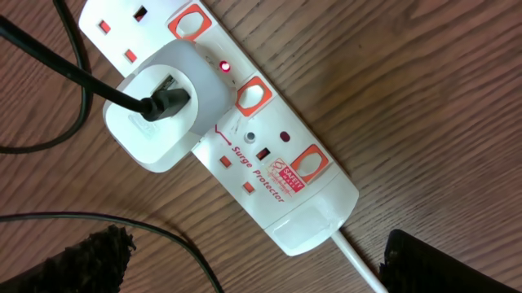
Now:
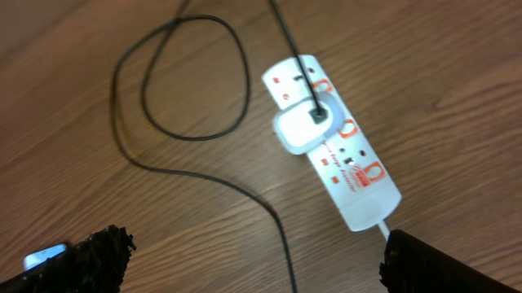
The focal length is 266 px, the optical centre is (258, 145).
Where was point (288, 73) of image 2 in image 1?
[122, 7]
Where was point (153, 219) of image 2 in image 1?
[28, 265]
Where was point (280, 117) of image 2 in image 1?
[110, 110]
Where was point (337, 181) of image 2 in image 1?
[252, 190]
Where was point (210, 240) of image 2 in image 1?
hidden
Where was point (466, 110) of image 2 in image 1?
[465, 14]
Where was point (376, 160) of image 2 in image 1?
[311, 143]
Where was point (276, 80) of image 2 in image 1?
[103, 26]
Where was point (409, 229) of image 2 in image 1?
[377, 225]
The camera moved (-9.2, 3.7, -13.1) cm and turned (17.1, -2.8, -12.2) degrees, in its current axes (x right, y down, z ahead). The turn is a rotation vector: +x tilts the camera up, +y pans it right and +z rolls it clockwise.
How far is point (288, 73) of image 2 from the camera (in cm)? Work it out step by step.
In image 1: (122, 7)
Lens distortion: small
Without the rotation = (122, 7) rotated by (-17.1, 2.8, 12.2) degrees = (172, 78)
Parallax in x = 172 - 288 = -116 px
Pixels from centre = 172 - 258 = -86 px
Depth = (focal length · move right - pixels from centre · move ahead) / parallax = (266 · (-9.2) - (-86) · (-13.1)) / (-116) = (-2447.2 - 1126.6) / (-116) = -3573.8 / (-116) = 30.8 cm
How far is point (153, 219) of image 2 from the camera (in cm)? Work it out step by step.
In image 1: (28, 265)
Lens distortion: small
Without the rotation = (28, 265) rotated by (-17.1, 2.8, 12.2) degrees = (-17, 307)
Parallax in x = -17 - 153 = -170 px
Pixels from centre = -17 - 258 = -275 px
Depth = (focal length · move right - pixels from centre · move ahead) / parallax = (266 · (-9.2) - (-275) · (-13.1)) / (-170) = (-2447.2 - 3602.5) / (-170) = -6049.7 / (-170) = 35.6 cm
